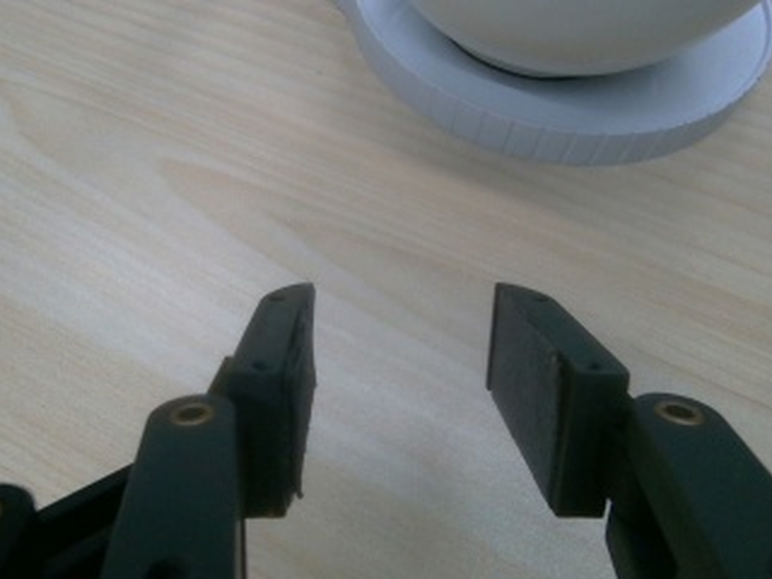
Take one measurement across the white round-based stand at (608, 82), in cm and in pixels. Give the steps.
Physical span ~ 13.1 cm
Edges: (384, 82), (753, 82)
Span in pixels = 753 - 384 = 369 px
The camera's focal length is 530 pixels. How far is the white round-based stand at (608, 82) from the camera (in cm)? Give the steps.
Distance from the camera = focal length * physical span / span in pixels = 530 * 13.1 / 369 = 18.8 cm
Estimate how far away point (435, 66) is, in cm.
18.3
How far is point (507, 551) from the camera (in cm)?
13.1
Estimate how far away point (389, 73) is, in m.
0.192
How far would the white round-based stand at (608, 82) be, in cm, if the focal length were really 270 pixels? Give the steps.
Distance from the camera = focal length * physical span / span in pixels = 270 * 13.1 / 369 = 9.6 cm
